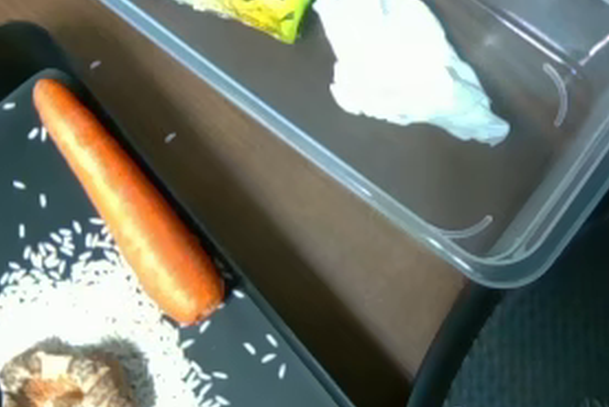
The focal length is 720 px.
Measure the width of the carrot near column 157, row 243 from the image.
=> roughly 2.6 centimeters
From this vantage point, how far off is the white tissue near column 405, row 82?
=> roughly 31.4 centimeters
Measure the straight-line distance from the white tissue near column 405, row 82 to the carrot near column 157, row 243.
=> roughly 12.9 centimeters
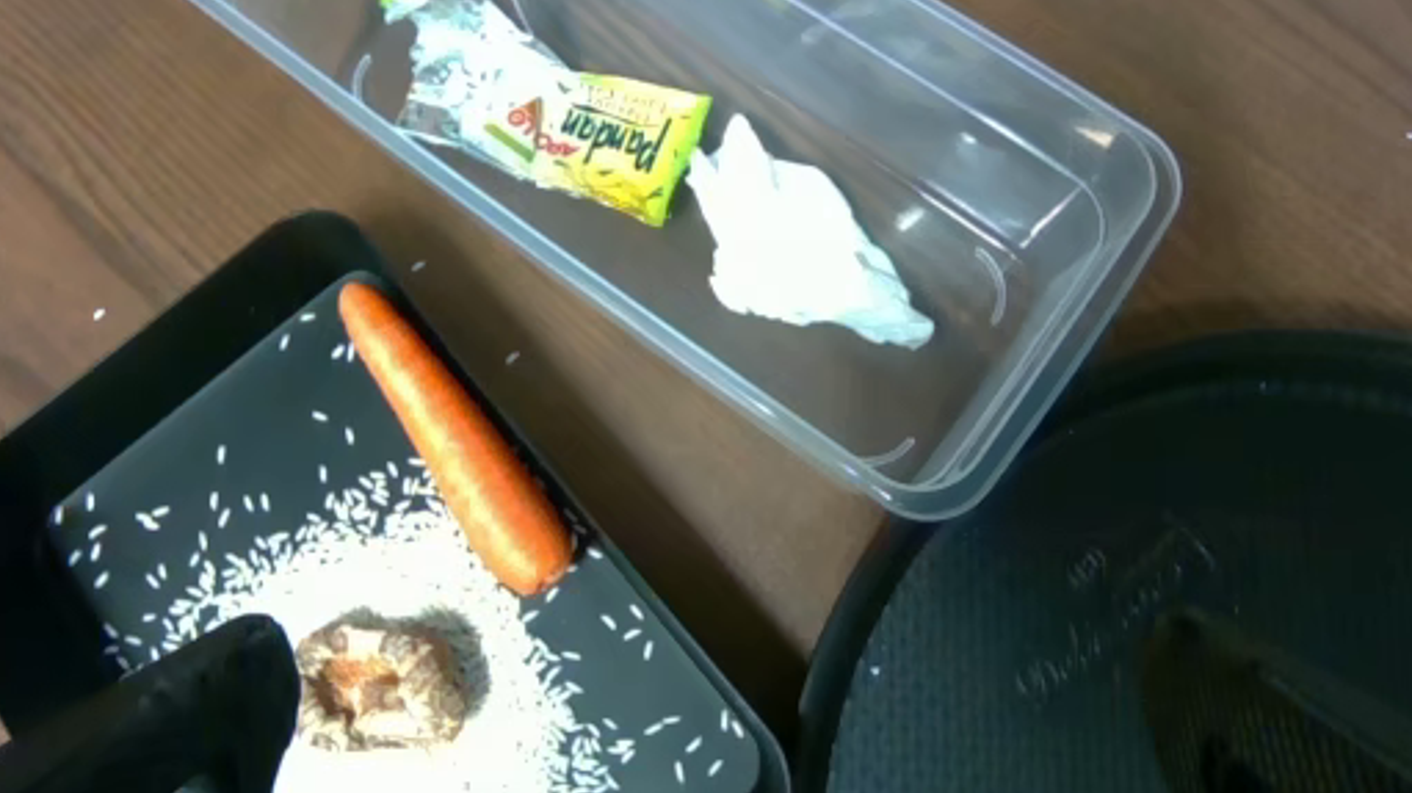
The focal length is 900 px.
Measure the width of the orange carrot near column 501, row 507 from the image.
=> roughly 2.5 centimeters
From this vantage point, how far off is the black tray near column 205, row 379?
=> roughly 34.5 centimeters
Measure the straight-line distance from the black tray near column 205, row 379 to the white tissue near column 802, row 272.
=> roughly 23.3 centimeters
